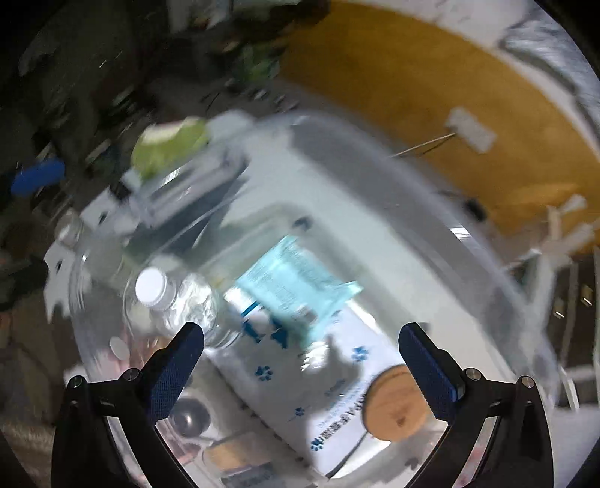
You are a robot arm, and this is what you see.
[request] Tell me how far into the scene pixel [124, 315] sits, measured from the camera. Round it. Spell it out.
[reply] twenty-eight centimetres
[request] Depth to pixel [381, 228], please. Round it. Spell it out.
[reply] thirty-six centimetres
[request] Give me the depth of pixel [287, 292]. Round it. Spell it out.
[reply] twenty-seven centimetres
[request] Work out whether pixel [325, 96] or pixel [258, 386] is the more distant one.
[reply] pixel [325, 96]
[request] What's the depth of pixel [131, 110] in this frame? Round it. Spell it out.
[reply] one hundred twenty-nine centimetres
